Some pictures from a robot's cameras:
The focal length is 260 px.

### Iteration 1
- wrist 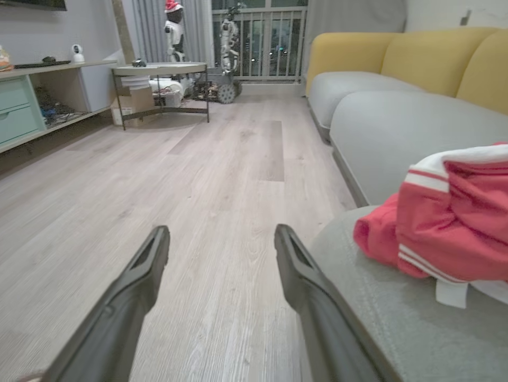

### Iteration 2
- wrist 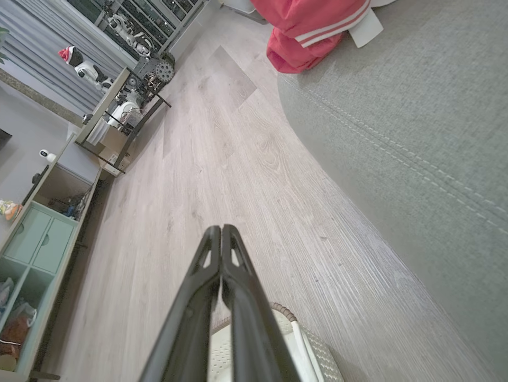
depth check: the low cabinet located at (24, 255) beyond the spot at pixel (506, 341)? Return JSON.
{"result": true}

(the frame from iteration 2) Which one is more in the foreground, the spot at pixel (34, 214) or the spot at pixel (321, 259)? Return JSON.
{"result": "spot at pixel (321, 259)"}

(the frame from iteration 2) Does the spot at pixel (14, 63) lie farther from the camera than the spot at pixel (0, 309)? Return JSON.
{"result": true}

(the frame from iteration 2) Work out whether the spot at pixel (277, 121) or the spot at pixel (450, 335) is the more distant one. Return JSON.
{"result": "spot at pixel (277, 121)"}

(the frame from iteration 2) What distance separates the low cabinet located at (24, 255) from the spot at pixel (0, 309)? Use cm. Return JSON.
{"result_cm": 29}

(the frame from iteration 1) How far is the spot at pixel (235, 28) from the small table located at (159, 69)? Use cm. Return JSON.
{"result_cm": 159}

